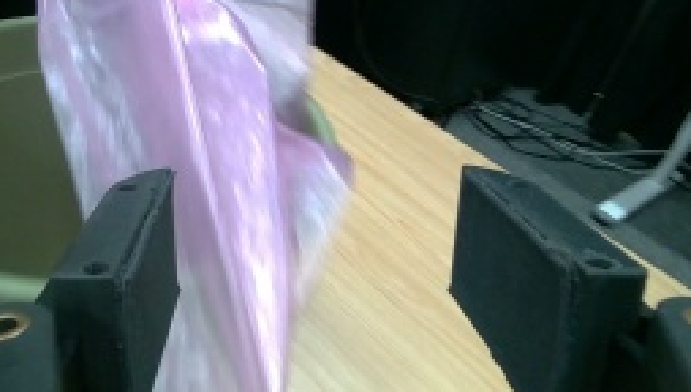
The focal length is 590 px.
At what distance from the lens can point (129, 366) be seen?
70mm

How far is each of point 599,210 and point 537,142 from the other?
383mm

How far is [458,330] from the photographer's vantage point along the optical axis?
48.3cm

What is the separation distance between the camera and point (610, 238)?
5.943ft

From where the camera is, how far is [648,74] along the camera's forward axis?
6.943ft

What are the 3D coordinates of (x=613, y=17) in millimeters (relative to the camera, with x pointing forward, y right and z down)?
(2152, 913, -619)

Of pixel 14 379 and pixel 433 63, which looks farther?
pixel 433 63

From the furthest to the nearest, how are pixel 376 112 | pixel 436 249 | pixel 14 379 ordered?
1. pixel 376 112
2. pixel 436 249
3. pixel 14 379

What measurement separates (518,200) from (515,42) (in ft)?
7.164

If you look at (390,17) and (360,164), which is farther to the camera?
(390,17)

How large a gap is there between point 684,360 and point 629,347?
1.1 centimetres

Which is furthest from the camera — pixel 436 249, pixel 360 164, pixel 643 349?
pixel 360 164

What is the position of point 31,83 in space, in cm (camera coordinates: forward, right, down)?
(31.6, -18.1, -6.5)

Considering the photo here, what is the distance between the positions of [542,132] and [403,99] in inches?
22.29

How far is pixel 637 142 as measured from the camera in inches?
88.79

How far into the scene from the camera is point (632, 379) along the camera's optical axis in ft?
0.246

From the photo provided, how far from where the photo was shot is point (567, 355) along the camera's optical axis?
0.078 meters

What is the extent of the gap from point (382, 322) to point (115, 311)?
413 millimetres

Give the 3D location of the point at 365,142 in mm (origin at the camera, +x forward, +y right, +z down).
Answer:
(666, 20, -60)

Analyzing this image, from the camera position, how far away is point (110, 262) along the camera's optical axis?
70 millimetres

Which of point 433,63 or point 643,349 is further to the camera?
point 433,63

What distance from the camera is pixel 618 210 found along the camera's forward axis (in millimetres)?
1880

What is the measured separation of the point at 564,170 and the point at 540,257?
2.087 meters
